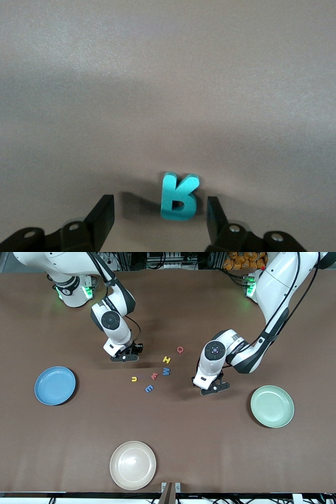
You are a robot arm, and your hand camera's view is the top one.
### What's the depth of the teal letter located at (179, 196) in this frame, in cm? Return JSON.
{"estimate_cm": 14.9}

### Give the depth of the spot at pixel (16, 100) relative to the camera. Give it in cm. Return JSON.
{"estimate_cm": 15.9}

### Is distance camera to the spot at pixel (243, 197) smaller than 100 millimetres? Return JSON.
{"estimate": false}

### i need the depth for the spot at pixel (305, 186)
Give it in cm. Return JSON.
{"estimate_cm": 15.2}

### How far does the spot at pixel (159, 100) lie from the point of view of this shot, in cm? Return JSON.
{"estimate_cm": 15.1}

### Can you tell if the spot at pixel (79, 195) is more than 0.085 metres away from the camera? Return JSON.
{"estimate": true}

